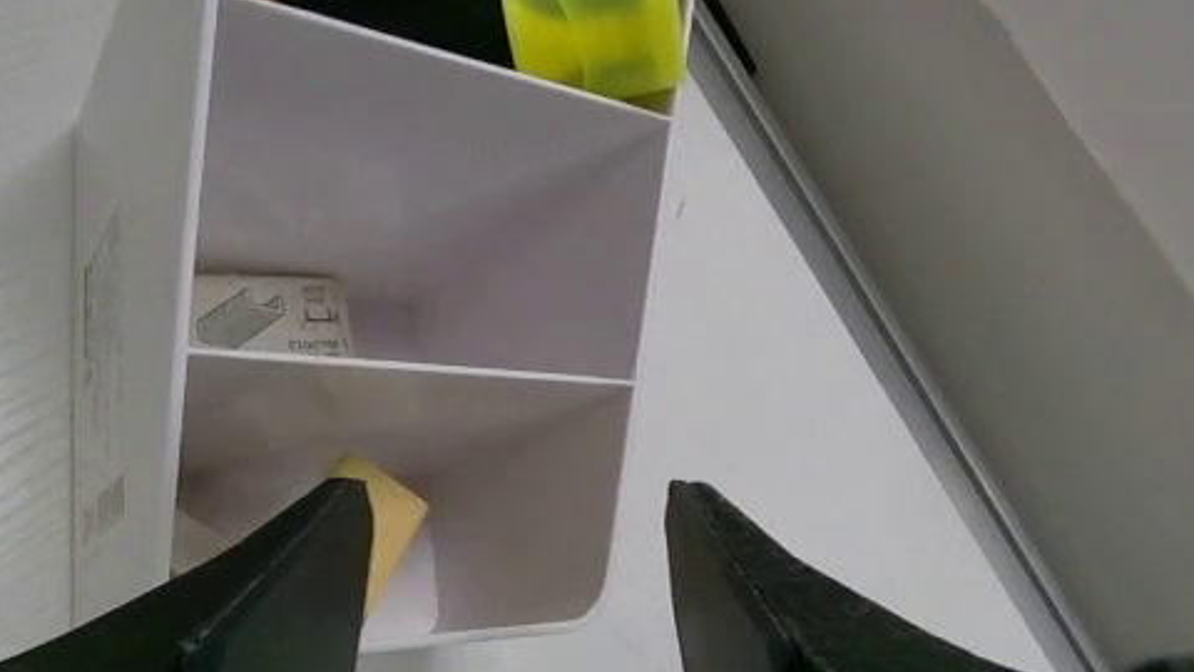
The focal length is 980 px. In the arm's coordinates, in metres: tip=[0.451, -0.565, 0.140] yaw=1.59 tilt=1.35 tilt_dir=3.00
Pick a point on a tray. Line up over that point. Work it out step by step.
Tray: pixel (150, 230)
Spot straight below the gripper: (255, 611)
Offset right in the picture ≈ -0.054 m
Offset up in the picture ≈ 0.043 m
Picture right, in the arm's axes = (cos(yaw), sin(yaw)) = (cos(1.59), sin(1.59)) = (-0.019, 1.000)
Picture up, in the arm's axes = (-sin(yaw), cos(yaw)) = (-1.000, -0.019)
Move = offset right × picture right + offset up × picture up = -0.054 × (-0.019, 1.000) + 0.043 × (-1.000, -0.019) = (-0.042, -0.055) m
Goal = tip + move = (0.451, -0.565) + (-0.042, -0.055) = (0.409, -0.620) m
Length of the move = √((-0.042)² + (-0.055)²) = 0.069 m
Lined up before the move (within 0.02 m)? 0.069 ≥ 0.02, so no
